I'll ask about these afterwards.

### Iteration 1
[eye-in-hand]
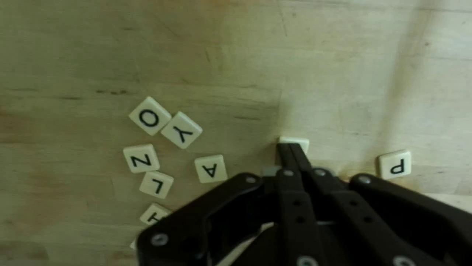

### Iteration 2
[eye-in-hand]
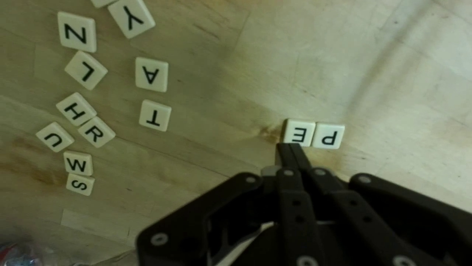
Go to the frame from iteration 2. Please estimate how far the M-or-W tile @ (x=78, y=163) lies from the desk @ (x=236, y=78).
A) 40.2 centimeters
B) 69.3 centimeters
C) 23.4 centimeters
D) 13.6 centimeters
D


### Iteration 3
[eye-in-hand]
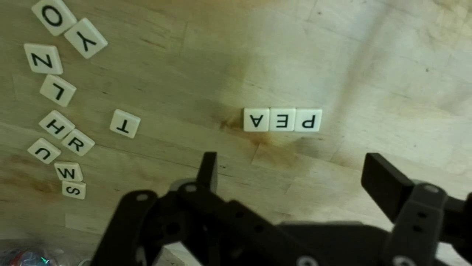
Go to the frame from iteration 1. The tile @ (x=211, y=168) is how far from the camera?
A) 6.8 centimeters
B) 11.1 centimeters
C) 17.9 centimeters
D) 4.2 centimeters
C

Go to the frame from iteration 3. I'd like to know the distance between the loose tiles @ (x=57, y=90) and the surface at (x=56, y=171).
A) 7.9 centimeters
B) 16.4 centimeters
A

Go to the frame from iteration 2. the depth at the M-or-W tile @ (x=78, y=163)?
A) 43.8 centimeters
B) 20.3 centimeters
B

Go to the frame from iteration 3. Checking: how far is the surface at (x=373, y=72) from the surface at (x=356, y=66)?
1.3 centimeters

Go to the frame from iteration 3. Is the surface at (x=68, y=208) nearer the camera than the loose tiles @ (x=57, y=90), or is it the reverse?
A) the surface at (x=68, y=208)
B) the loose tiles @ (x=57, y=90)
B

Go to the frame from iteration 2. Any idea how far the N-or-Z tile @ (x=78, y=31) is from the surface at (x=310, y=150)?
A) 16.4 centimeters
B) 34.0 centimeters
A

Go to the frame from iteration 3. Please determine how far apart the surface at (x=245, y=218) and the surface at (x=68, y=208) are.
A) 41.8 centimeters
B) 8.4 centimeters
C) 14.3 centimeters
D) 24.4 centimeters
D

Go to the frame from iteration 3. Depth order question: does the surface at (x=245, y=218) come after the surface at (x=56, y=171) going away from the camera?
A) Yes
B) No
B

